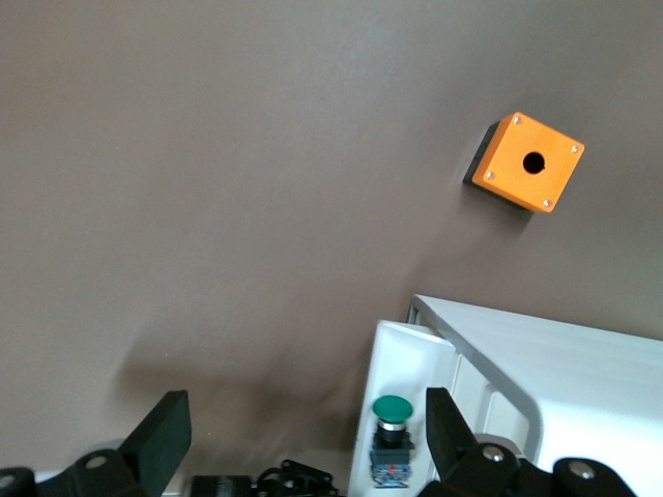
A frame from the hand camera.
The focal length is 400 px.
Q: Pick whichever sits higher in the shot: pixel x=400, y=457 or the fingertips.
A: the fingertips
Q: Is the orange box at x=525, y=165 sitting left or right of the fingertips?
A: right
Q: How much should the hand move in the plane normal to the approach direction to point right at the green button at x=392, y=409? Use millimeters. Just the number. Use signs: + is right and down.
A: [+67, +114]
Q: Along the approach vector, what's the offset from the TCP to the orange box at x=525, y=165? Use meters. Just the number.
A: 0.240
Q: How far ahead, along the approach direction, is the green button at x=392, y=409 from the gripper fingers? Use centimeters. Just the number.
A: 19.9
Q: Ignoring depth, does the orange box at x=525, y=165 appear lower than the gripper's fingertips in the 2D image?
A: no
